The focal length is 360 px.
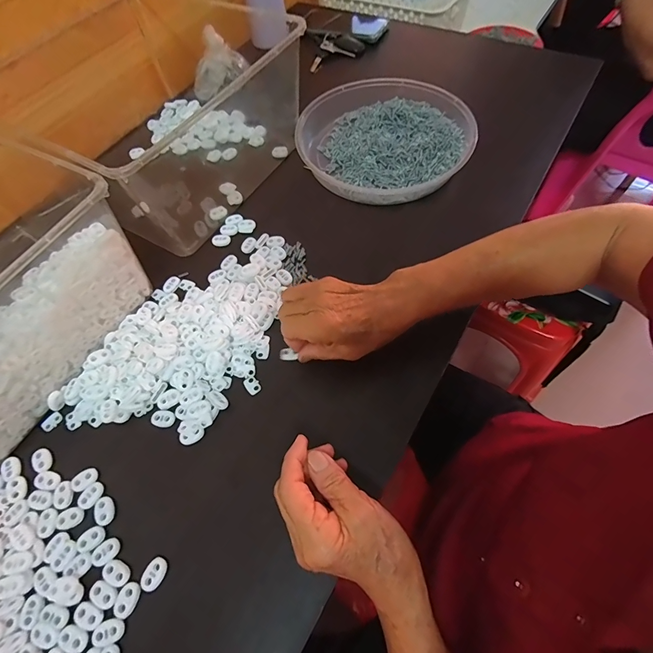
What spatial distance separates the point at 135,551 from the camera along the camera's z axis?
0.978 feet

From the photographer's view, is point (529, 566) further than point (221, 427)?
No

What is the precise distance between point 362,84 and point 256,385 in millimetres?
476

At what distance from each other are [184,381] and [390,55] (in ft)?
2.23

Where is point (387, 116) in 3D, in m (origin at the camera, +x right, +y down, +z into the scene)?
(0.089, -0.309, 0.533)

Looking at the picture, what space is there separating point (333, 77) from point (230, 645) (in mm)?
763

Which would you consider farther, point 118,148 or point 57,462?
point 118,148

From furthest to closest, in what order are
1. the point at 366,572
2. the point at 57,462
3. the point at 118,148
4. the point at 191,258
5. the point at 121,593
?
the point at 118,148
the point at 191,258
the point at 57,462
the point at 121,593
the point at 366,572

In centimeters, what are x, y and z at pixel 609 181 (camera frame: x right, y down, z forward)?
(108.8, -55.7, 139.3)

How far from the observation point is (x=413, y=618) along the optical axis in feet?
0.79

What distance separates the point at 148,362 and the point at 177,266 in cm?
13.8

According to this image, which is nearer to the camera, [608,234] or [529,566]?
[529,566]

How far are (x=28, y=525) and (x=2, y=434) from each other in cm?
8.3

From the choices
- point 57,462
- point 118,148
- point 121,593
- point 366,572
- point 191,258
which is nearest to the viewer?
point 366,572

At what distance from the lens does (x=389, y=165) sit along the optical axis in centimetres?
48.9

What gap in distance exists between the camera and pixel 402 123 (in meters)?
0.53

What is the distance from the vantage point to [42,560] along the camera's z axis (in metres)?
0.30

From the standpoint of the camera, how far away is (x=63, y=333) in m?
0.34

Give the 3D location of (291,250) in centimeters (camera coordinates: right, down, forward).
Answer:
(-4.2, -9.2, 43.7)

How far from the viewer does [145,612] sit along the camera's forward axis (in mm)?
275

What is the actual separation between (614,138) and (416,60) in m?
0.59

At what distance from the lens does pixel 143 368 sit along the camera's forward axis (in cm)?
35.7

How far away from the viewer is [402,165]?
48.5cm
